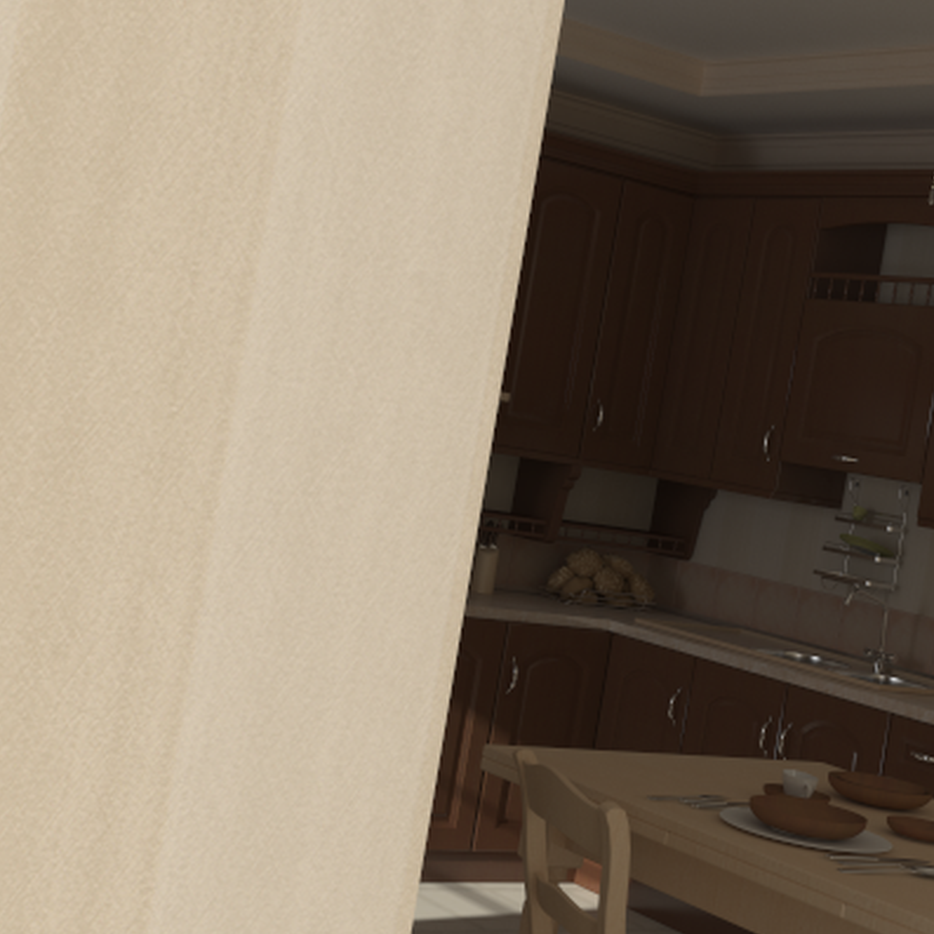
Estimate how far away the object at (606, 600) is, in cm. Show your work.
Endpoints: (547, 593), (650, 601)
Actual size ≈ 34.6 cm
Size in pixels = √((650 − 547)² + (601 − 593)²) = 103 px
Focal length ≈ 2090 px
Distance = focal length × actual size / size in pixels = 2090 × 34.6 / 103 = 702.1 cm
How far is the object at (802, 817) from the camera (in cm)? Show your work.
Endpoints: (750, 809), (866, 826)
Actual size ≈ 20.1 cm
Size in pixels = √((866 − 750)² + (826 − 809)²) = 117 px
Distance = focal length × actual size / size in pixels = 2090 × 20.1 / 117 = 359.1 cm
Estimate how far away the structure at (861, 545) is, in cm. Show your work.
Endpoints: (885, 478), (849, 599)
Actual size ≈ 38.8 cm
Size in pixels = √((885 − 849)² + (599 − 478)²) = 126 px
Distance = focal length × actual size / size in pixels = 2090 × 38.8 / 126 = 643.6 cm
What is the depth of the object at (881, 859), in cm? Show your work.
Endpoints: (828, 856), (933, 862)
Actual size ≈ 17.7 cm
Size in pixels = √((933 − 828)² + (862 − 856)²) = 105 px
Distance = focal length × actual size / size in pixels = 2090 × 17.7 / 105 = 352.3 cm
